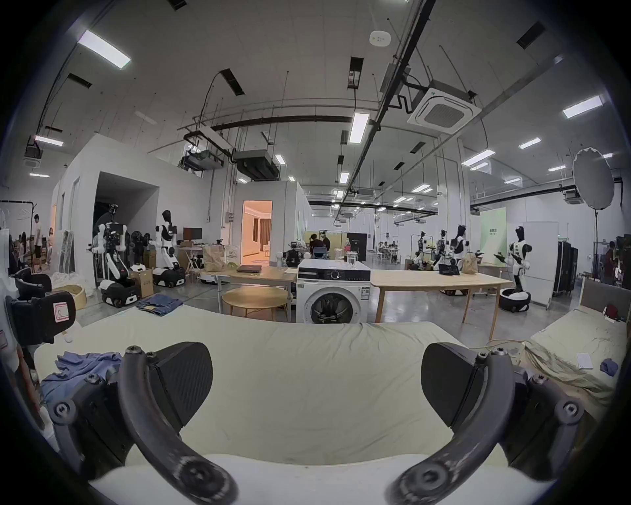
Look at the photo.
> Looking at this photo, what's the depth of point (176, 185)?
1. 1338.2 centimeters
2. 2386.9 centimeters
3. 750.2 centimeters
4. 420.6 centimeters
4. 420.6 centimeters
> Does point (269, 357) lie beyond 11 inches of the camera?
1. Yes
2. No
1. Yes
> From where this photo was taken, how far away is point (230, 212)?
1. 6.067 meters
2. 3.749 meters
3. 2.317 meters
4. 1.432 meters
1. 6.067 meters
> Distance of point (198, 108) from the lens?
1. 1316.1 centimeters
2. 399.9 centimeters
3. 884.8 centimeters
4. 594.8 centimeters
2. 399.9 centimeters
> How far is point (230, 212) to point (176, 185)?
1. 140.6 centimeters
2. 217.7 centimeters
2. 217.7 centimeters
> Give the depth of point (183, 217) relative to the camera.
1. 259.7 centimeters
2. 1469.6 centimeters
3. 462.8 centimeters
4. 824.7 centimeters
3. 462.8 centimeters
